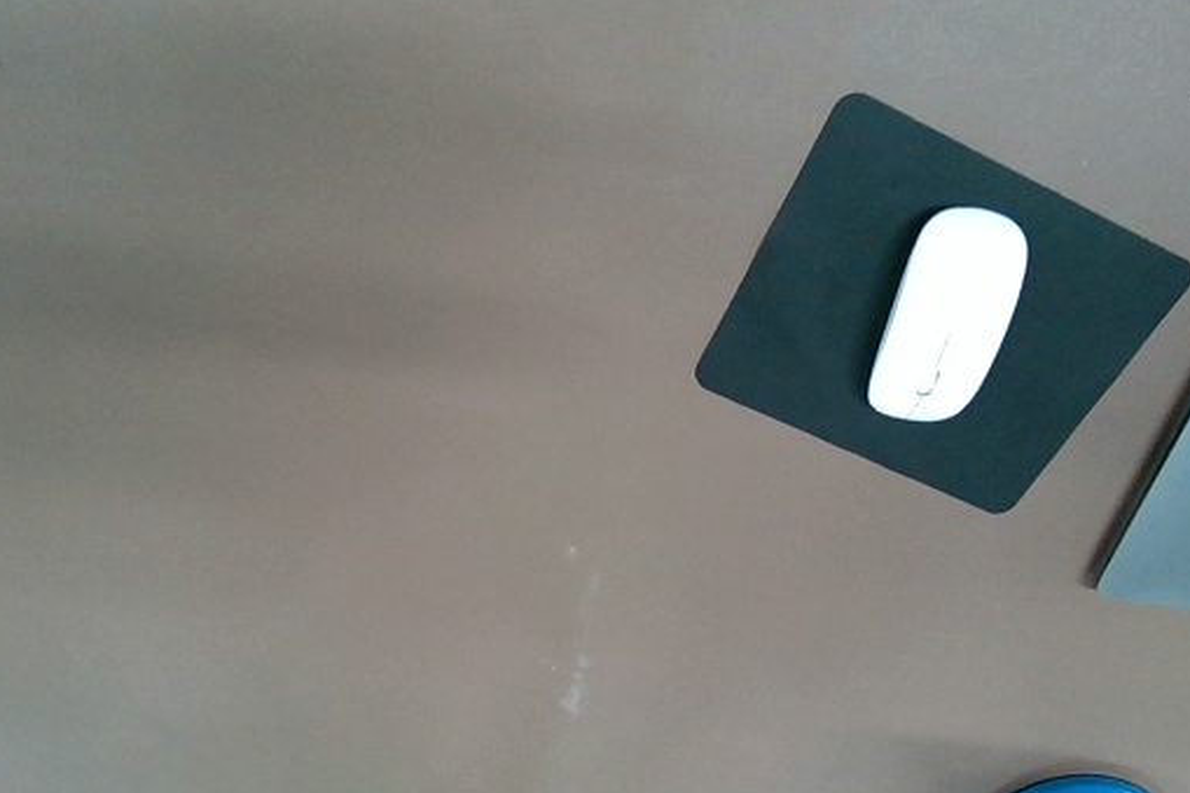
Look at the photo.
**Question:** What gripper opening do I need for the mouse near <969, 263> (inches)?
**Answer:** 2.2 inches.

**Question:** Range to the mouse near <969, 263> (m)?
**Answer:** 0.433 metres.

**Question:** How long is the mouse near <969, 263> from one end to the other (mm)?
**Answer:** 108 millimetres.

